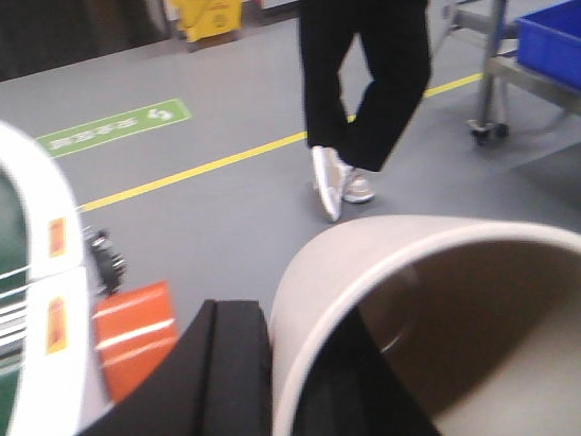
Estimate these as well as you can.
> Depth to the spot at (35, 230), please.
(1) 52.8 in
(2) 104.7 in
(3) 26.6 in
(3)
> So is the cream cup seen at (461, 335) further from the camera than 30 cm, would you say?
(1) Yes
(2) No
(2)
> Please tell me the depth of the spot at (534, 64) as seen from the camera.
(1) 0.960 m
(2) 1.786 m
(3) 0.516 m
(2)
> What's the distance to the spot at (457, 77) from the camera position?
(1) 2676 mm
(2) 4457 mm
(1)
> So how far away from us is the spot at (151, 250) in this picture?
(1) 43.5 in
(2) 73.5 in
(2)
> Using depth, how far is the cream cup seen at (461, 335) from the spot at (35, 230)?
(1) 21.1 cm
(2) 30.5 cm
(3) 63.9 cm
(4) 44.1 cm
(3)
